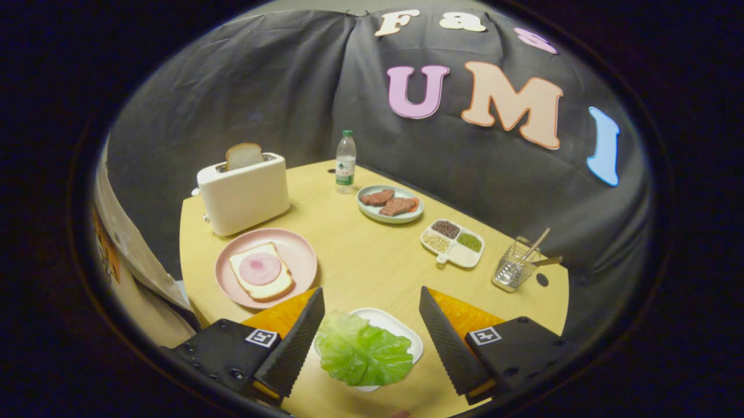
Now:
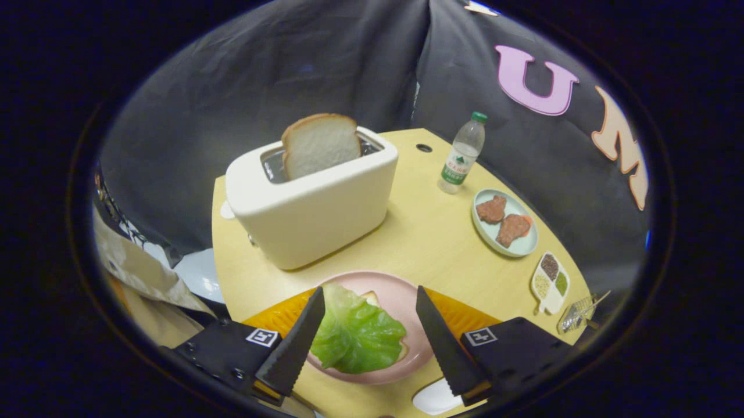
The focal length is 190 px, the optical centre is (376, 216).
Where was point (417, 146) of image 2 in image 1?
[328, 171]
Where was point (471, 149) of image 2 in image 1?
[350, 157]
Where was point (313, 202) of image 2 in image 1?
[238, 182]
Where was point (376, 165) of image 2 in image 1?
[271, 164]
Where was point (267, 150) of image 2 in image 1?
[219, 165]
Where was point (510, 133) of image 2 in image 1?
[401, 144]
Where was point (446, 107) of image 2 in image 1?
[353, 137]
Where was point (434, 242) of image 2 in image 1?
[325, 220]
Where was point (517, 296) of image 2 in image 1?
[408, 252]
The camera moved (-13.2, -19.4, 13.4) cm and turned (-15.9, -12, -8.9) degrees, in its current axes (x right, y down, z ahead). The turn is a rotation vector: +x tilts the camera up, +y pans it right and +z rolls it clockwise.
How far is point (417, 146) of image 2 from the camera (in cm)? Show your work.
Same point in image 1: (328, 171)
Lens distortion: too large to triangulate
Depth by eye ≈ 58.4 cm
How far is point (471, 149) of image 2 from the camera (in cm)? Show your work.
Same point in image 1: (350, 157)
Lens distortion: too large to triangulate
Depth by eye ≈ 32.9 cm
